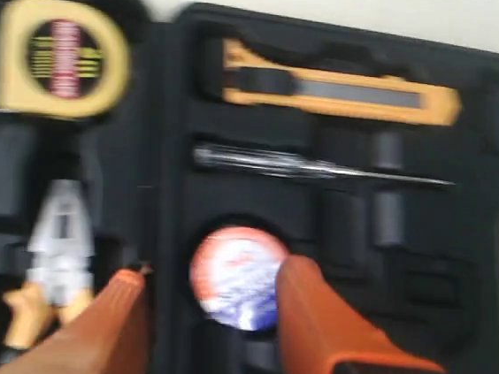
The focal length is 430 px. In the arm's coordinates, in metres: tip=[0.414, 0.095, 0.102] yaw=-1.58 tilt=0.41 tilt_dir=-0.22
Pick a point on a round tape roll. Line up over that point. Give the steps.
Round tape roll: pixel (236, 262)
Where the gripper would land: (199, 250)
Gap right in the image ~ 0.017 m
Gap up in the image ~ -0.005 m
Image right, in the arm's axes = (cos(yaw), sin(yaw)) = (cos(-1.58), sin(-1.58)) = (-0.009, -1.000)
Image up, in the arm's axes = (-sin(yaw), cos(yaw)) = (1.000, -0.009)
Move = gap right * image right + gap up * image up = 0.017 * (-0.009, -1.000) + (-0.005) * (1.000, -0.009) = (-0.005, -0.017) m
Goal = tip + move = (0.414, 0.095) + (-0.005, -0.017) = (0.409, 0.078) m
Length of the move = sqrt((-0.005)**2 + (-0.017)**2) = 0.018 m
Lined up already (within 0.02 m)? 0.018 < 0.02, so yes
